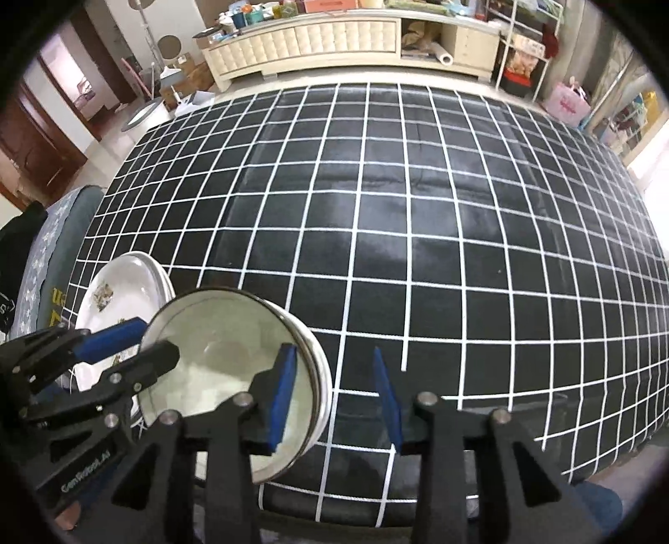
How far away does the surface at (182, 318) sit from the point where this was shot?
5.0 in
Estimate the distance between the camera and the surface at (438, 297).
8.1 in
How far is the surface at (343, 132) from where the picture was taken?
11.4 in
When you look at this picture and think about how far things are from the camera, which would you say is nearer, the surface at (310, 458) or the surface at (185, 240)?
The surface at (310, 458)
What's the z-distance of the surface at (271, 422) from the camera?
2.7 in
Depth to the surface at (226, 304), please.
5.3 in
What distance is there between the surface at (310, 458) and the surface at (226, 304)?
5.5 in
